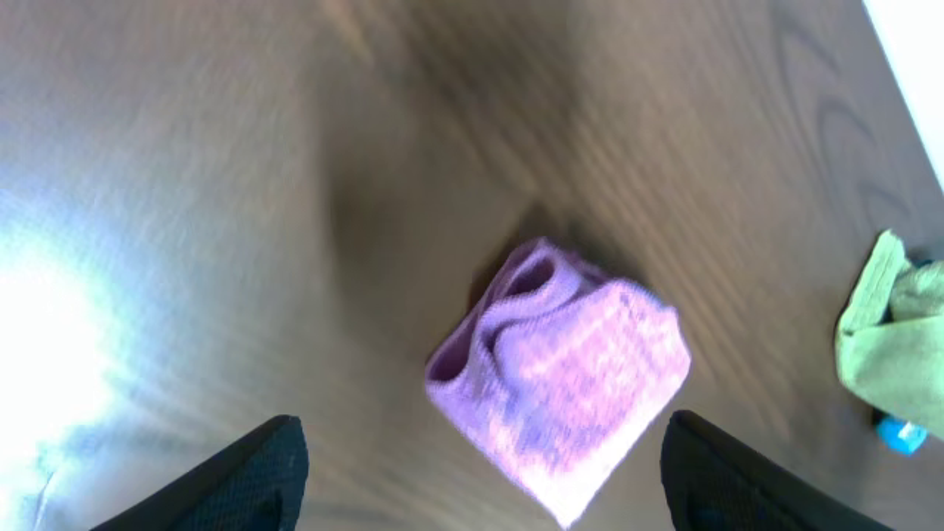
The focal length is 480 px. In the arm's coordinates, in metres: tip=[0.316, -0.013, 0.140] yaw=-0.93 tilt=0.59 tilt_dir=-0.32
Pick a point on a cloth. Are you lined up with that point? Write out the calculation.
Cloth: pixel (558, 368)
Going straight down, the gripper lands at: (316, 298)
Error right in the image ≈ 0.114 m
Error up in the image ≈ -0.038 m
Image right, in the arm's axes = (cos(yaw), sin(yaw)) = (cos(-0.93), sin(-0.93)) = (0.598, -0.802)
Image up, in the arm's axes = (-sin(yaw), cos(yaw)) = (0.802, 0.598)
Move = error right × image right + error up × image up = 0.114 × (0.598, -0.802) + (-0.038) × (0.802, 0.598) = (0.038, -0.114) m
Goal = tip + move = (0.316, -0.013) + (0.038, -0.114) = (0.354, -0.127) m
Length of the move = √(0.038² + (-0.114)²) = 0.120 m
Lined up (within 0.02 m)? 0.120 ≥ 0.02, so no
